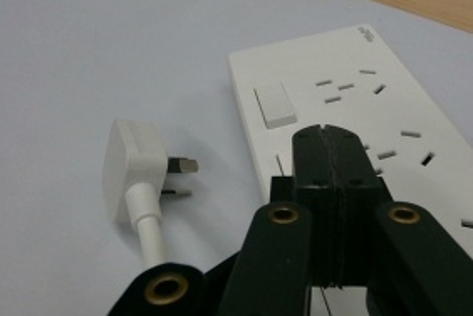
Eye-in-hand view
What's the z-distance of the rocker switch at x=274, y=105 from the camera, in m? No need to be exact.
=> 0.17m from the camera.
